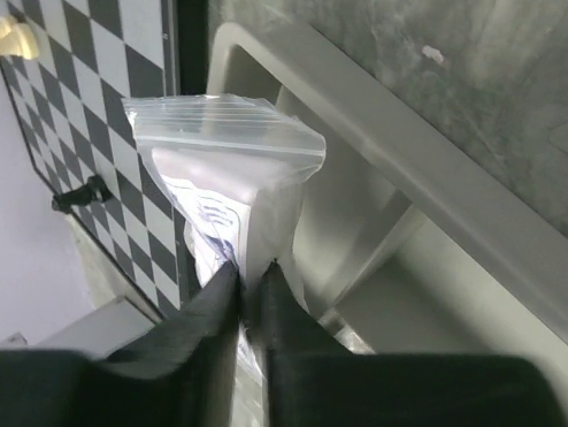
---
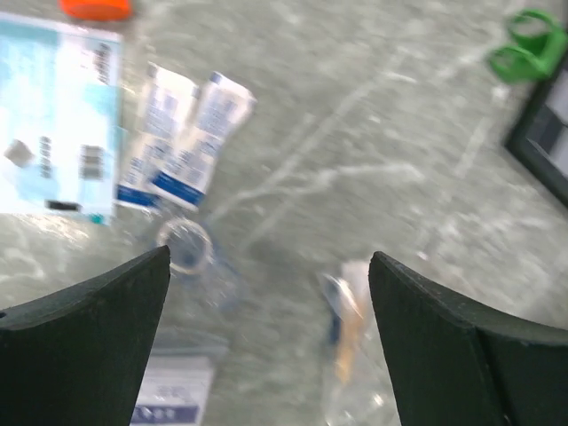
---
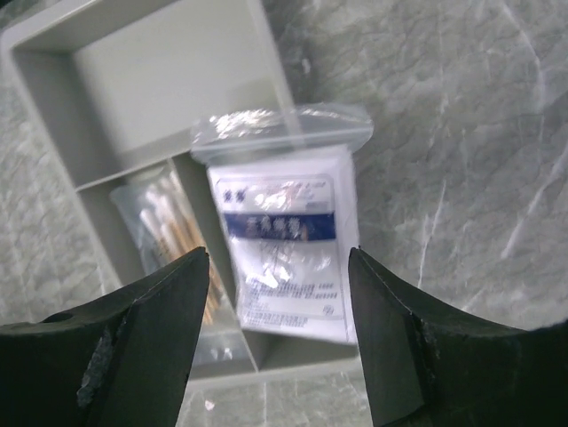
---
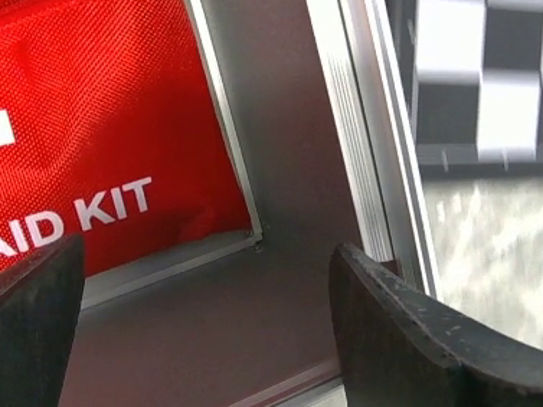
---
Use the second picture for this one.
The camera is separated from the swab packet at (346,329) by 289 millimetres.
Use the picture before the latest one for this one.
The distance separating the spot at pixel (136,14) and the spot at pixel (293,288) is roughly 173 millimetres.
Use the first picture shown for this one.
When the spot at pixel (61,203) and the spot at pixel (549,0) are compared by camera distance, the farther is the spot at pixel (61,203).
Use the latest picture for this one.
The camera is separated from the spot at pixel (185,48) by 208 millimetres.
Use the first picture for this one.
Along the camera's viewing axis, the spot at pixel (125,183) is 321 millimetres out.
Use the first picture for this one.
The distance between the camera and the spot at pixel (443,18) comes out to 130 millimetres.
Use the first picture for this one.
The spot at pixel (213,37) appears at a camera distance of 209 millimetres.
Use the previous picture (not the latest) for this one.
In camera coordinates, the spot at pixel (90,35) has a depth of 201 millimetres.
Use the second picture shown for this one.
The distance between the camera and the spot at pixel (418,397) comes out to 94 millimetres.
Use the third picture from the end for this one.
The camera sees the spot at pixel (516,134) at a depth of 304 millimetres.
